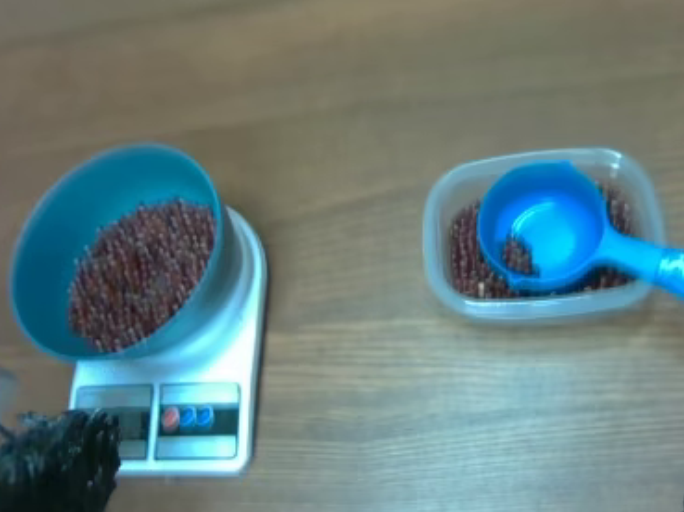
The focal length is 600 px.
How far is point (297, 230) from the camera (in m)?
0.528
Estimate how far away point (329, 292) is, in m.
0.498
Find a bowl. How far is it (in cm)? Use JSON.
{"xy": [134, 177], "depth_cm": 48.6}
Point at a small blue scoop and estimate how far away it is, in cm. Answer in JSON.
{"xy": [542, 208], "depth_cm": 45.6}
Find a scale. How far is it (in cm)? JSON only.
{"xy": [177, 394], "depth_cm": 46.3}
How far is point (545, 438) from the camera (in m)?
0.421
